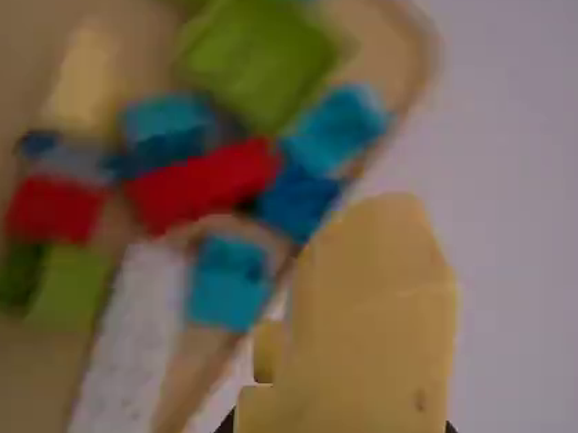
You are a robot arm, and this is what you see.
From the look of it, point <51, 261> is 22.5 cm from the camera.
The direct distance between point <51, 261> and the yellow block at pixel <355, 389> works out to 19.5 cm.
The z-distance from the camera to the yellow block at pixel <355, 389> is 5.9 cm.
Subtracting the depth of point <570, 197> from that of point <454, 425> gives -5.4 cm.
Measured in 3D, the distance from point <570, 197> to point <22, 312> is 32.2 cm.
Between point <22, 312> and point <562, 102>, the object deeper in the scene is point <562, 102>.
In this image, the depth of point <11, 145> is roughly 25.5 cm.
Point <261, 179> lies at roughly 25.2 cm from the camera.
